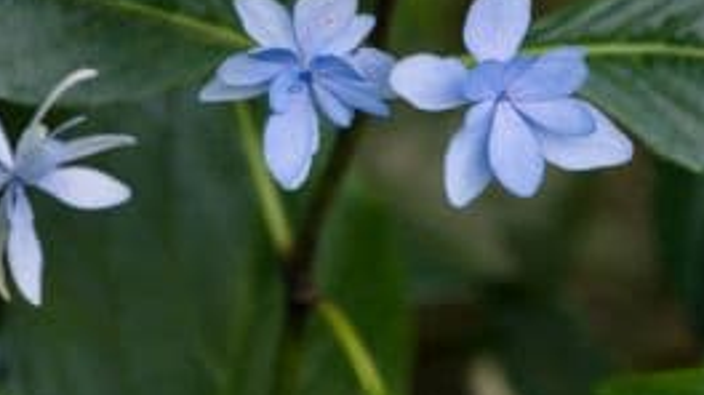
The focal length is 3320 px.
So how far away from us is the green stem at <308, 297> in this picture?

44.5 centimeters

What's the length of the vector from the pale blue petal at <25, 246> to the green stem at <308, 297>?

8.5 centimeters

Pixel <558, 380> vs the pale blue petal at <25, 246>: is the first one farther from the camera? (Y/N)

Y

Quick one: pixel <30, 361> nearer the lens than pixel <564, 372>? (Y/N)

Y

Tell me the distance from the viewpoint to pixel <49, 81>.

40.0 centimeters

Report the point-to-point distance between pixel <30, 361> and pixel <49, 81>.

11.5 centimeters

